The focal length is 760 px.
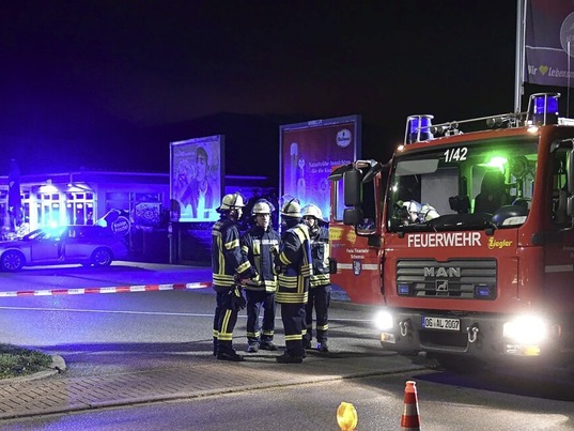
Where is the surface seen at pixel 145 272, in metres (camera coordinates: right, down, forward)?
(-4.77, 1.91, 25.64)

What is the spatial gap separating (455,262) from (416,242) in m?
0.54

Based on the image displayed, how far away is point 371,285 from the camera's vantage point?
9078 millimetres

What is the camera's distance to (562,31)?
13.2 metres

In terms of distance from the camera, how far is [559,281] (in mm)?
7321

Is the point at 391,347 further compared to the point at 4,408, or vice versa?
the point at 391,347

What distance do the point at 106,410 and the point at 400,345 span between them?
10.4 ft

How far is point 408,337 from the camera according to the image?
8.18 m

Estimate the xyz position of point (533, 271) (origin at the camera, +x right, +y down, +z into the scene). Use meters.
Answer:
(2.33, 0.52, 7.21)

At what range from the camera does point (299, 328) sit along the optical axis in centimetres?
953

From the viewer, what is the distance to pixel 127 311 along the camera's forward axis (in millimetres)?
14986

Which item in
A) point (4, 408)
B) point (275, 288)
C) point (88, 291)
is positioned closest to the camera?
point (4, 408)

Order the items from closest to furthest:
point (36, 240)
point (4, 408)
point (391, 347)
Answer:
point (4, 408), point (391, 347), point (36, 240)

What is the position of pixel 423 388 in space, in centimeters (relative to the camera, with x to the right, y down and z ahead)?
(149, 188, 830)

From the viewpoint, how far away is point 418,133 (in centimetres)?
917

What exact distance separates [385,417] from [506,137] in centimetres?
311

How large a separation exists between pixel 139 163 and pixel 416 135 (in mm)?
35159

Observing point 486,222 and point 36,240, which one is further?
point 36,240

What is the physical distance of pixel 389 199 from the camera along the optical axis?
8.69 meters

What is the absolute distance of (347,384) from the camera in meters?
8.40

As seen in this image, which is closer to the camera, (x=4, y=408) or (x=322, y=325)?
(x=4, y=408)

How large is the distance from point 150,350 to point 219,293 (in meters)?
1.47

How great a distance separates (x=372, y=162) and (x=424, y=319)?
6.95ft
